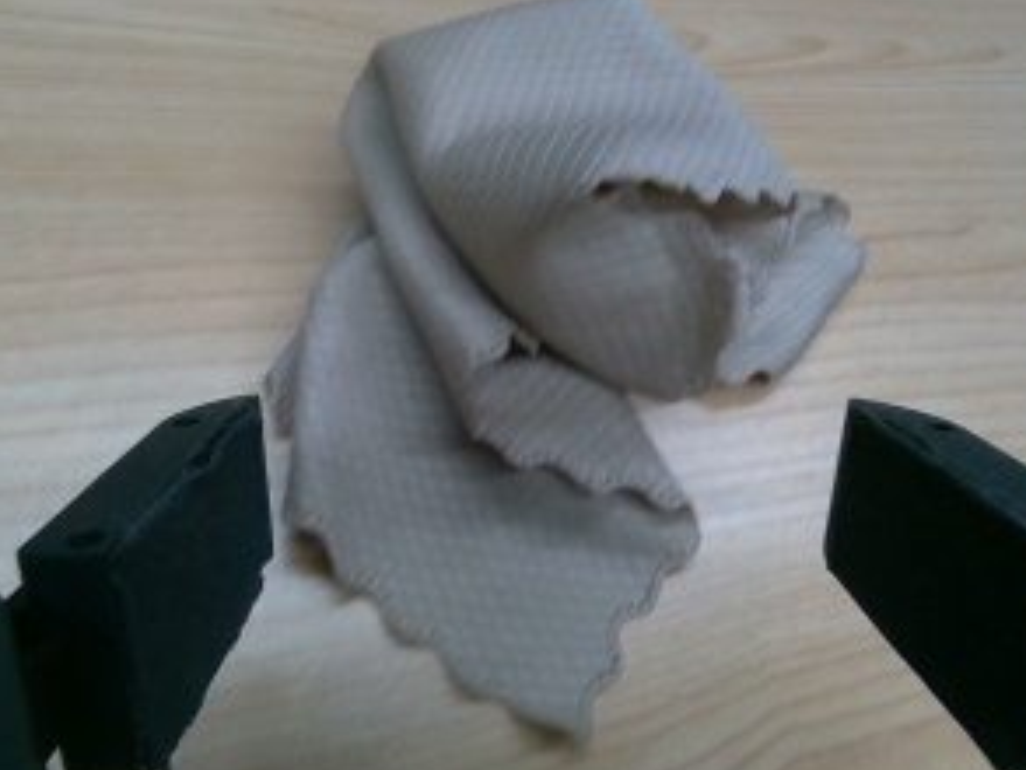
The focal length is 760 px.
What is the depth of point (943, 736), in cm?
13.4
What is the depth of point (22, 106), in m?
0.177
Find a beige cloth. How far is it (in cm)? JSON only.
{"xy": [593, 253], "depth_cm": 12.8}
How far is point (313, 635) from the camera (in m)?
0.123
